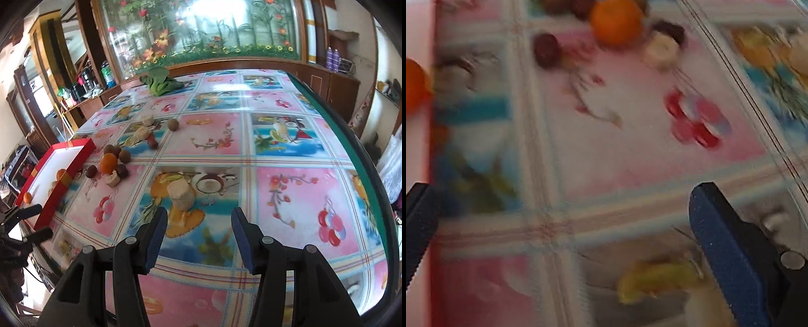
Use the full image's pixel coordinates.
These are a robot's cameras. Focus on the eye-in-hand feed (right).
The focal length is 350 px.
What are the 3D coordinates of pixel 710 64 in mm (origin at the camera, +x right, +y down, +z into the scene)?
(73, -65, 230)

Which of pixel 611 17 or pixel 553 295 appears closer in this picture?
pixel 553 295

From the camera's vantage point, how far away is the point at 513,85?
0.654ft

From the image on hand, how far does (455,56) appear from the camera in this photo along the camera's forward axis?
206 mm

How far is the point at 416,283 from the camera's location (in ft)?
0.431

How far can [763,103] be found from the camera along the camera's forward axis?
0.218 metres

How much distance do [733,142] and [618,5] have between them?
111mm

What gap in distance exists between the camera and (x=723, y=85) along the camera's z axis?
221 mm

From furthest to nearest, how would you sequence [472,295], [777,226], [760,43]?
[760,43] → [777,226] → [472,295]

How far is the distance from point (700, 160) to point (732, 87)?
6.6 centimetres

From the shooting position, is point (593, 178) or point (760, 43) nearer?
point (593, 178)

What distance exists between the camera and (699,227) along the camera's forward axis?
107 millimetres

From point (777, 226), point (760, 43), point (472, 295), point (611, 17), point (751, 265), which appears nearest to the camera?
point (751, 265)

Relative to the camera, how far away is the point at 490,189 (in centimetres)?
16.5

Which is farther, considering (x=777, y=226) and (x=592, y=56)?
(x=592, y=56)

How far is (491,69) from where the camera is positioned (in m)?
0.204

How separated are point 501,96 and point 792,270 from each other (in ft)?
0.569

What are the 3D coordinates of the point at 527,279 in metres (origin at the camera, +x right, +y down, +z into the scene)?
(-0.033, 0.052, 0.146)

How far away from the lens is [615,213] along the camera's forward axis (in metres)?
0.167

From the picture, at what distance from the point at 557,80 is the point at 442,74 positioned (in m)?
0.073

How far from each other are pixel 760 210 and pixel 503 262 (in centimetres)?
13.0

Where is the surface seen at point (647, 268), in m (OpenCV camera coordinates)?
(0.019, 0.048, 0.155)

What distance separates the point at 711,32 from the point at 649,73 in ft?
0.250
